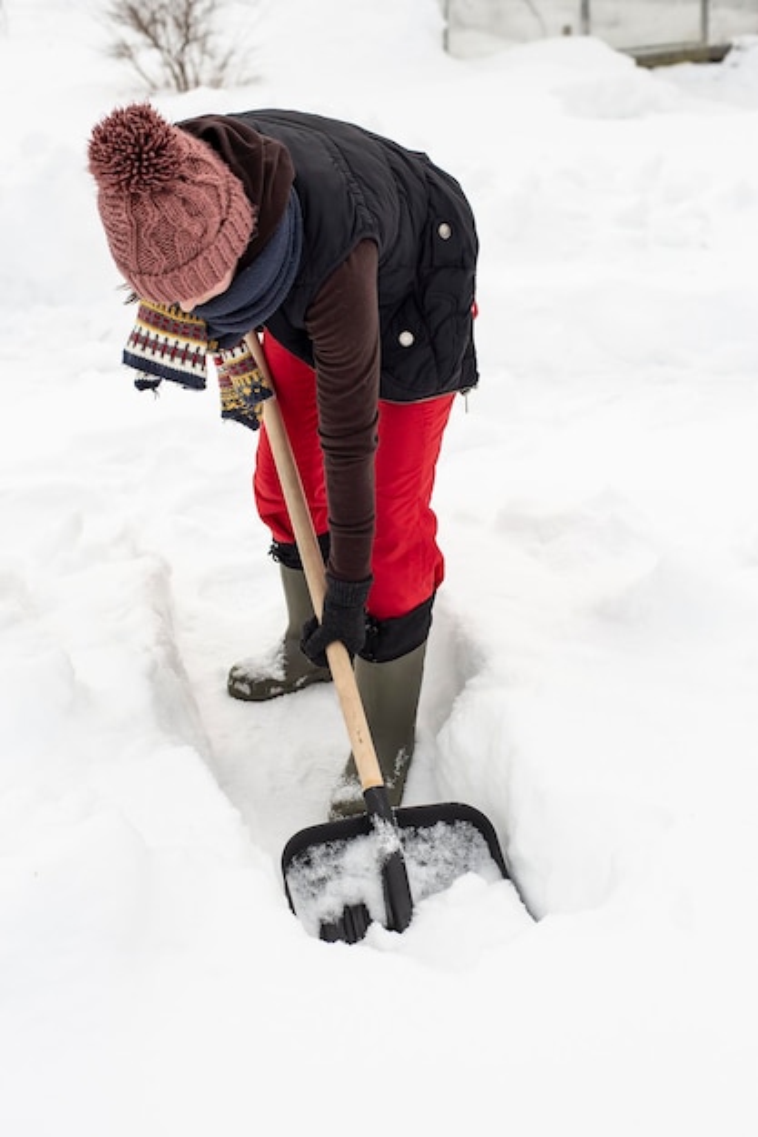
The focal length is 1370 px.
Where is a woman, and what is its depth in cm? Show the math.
Location: (329, 360)
Edges: (253, 115), (400, 796)
Size in the image = √((400 − 253)² + (796 − 115)²) = 697 px
Real size ≈ 110.5 cm
Distance from the camera = focal length × real size / size in the image = 1370 × 110.5 / 697 = 217.2 cm
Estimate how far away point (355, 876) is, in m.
2.435
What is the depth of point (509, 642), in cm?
277.7
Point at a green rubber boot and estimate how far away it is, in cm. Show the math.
Location: (384, 727)
Edges: (360, 812), (422, 643)
Size in the image = √((422 − 360)² + (812 − 643)²) = 180 px
Real size ≈ 35.5 cm
Distance from the camera = focal length × real size / size in the image = 1370 × 35.5 / 180 = 270.2 cm
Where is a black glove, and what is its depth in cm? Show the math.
Location: (337, 620)
Edges: (311, 662), (369, 578)
Size in the image = √((369 − 311)² + (662 − 578)²) = 102 px
Real size ≈ 17.7 cm
Distance from the camera = focal length × real size / size in the image = 1370 × 17.7 / 102 = 237.7 cm
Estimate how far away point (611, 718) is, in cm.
252.9
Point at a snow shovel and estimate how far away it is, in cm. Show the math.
Location: (382, 834)
Edges: (257, 338), (398, 927)
Size in the image = √((398 − 257)² + (927 − 338)²) = 606 px
Real size ≈ 108.1 cm
Distance from the camera = focal length × real size / size in the image = 1370 × 108.1 / 606 = 244.4 cm
